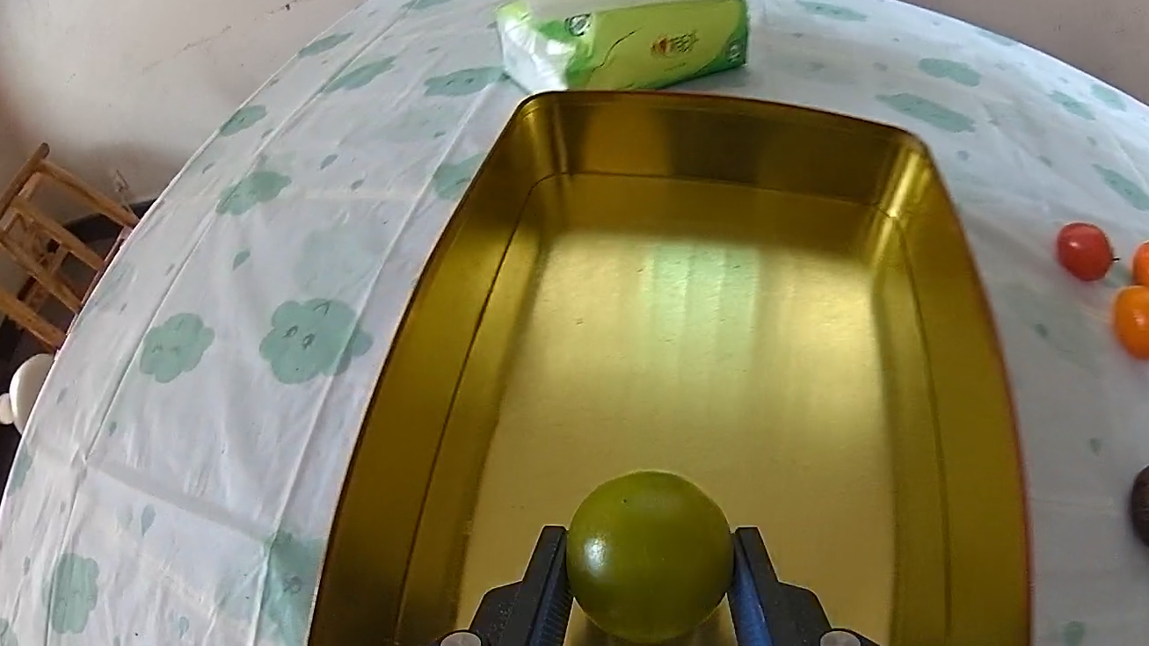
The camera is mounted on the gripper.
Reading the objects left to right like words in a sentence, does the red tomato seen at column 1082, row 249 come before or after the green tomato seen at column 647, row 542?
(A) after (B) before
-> (A)
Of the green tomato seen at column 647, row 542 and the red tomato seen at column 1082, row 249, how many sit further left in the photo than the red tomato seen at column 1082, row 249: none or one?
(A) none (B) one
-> (B)
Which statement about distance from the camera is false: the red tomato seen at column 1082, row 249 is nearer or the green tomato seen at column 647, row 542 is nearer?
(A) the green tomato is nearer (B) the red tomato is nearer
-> (B)
